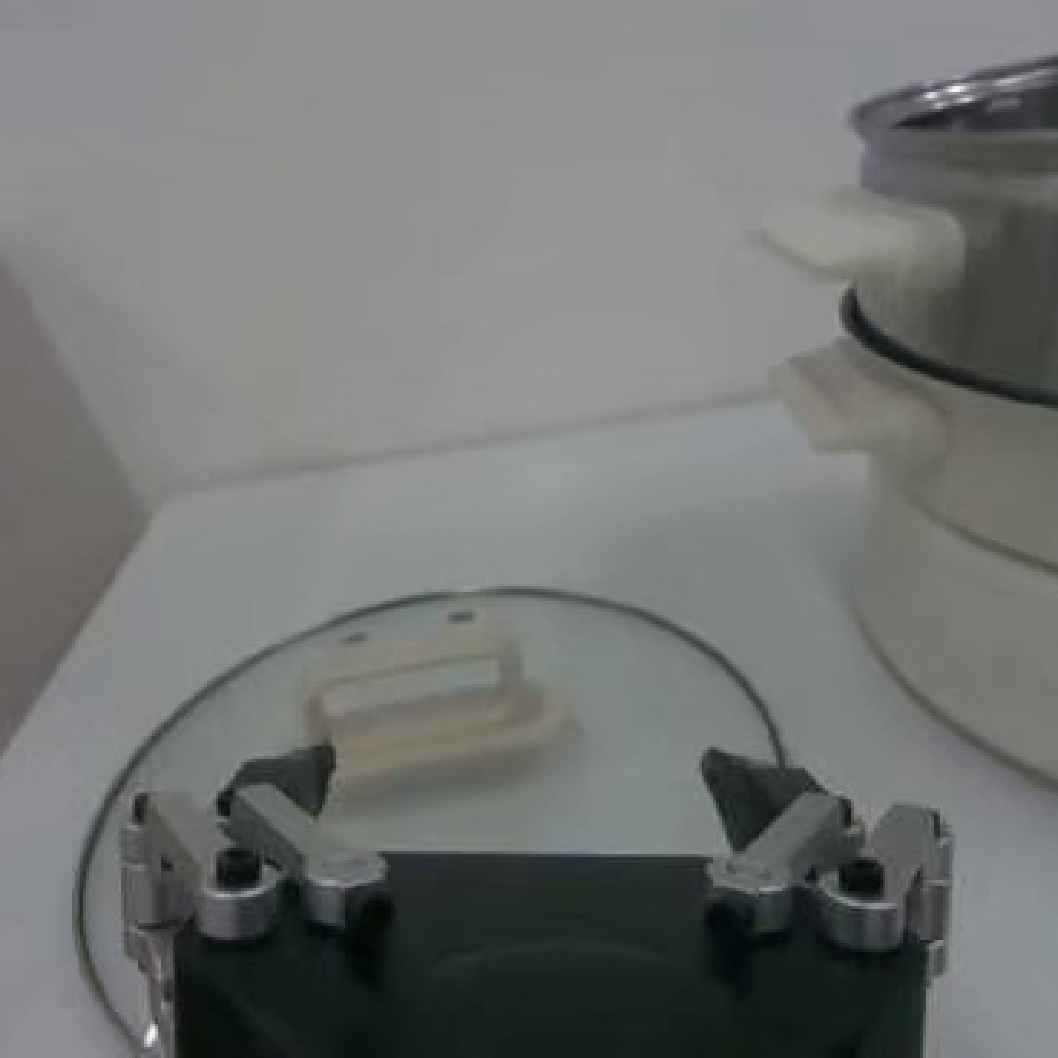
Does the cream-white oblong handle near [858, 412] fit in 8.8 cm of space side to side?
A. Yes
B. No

A.

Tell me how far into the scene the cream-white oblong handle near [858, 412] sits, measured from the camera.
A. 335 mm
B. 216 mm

A.

